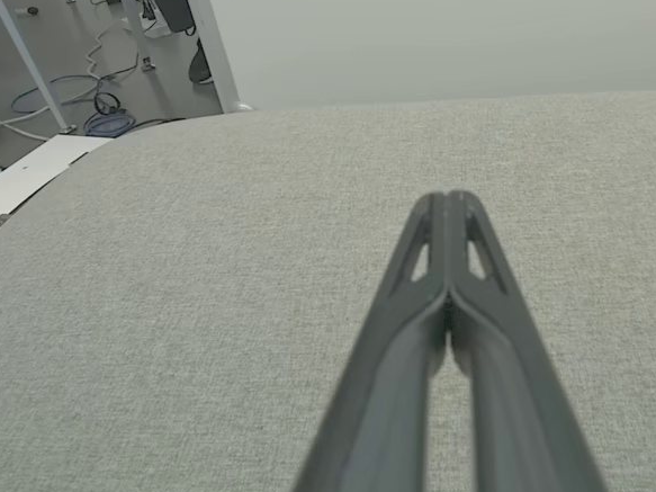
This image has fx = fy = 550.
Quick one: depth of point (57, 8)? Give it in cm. The depth is 242.2 cm.
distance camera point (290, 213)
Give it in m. It's about 0.359 m away.
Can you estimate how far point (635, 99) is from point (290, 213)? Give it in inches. It's about 11.5 in.
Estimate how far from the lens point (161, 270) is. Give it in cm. Somewhere near 34.8 cm.
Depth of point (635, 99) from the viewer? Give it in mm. The camera is 404 mm from point (635, 99).
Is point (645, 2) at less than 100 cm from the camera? yes
